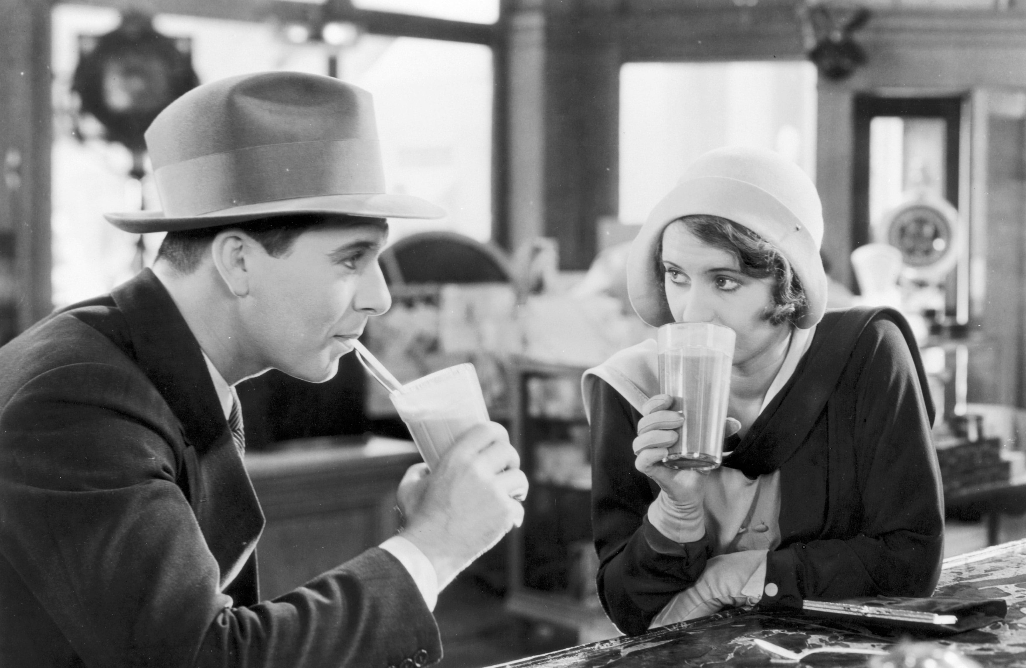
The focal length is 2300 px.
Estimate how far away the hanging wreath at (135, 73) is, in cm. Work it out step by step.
Opposite edges: (187, 50), (108, 140)
True span: about 20.9 cm
Span in the image = sqrt((187 - 108)^2 + (140 - 50)^2) = 120 px
Depth = focal length * true span / span in the image = 2300 * 20.9 / 120 = 400.6 cm
